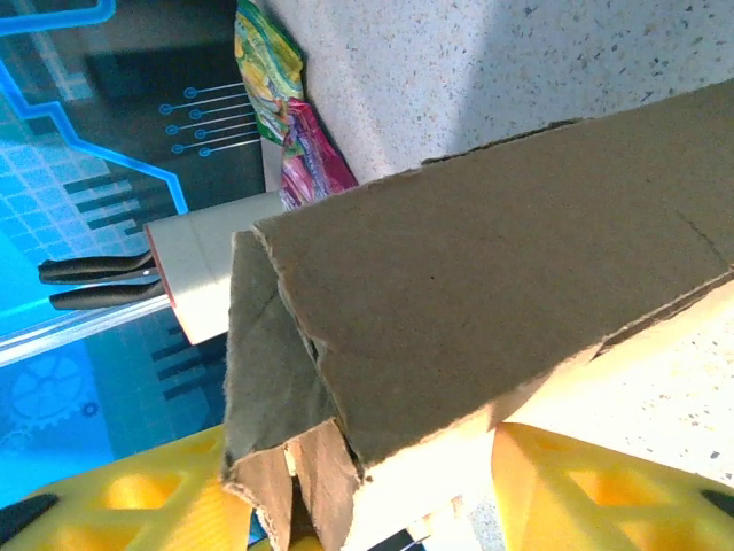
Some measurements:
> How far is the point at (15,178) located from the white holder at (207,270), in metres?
0.348 m
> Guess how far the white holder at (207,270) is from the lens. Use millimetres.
507 mm
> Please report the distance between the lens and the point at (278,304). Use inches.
3.3 in
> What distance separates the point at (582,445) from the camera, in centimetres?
7.7 cm
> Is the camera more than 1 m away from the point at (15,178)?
no
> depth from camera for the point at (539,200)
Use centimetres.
9.7 cm
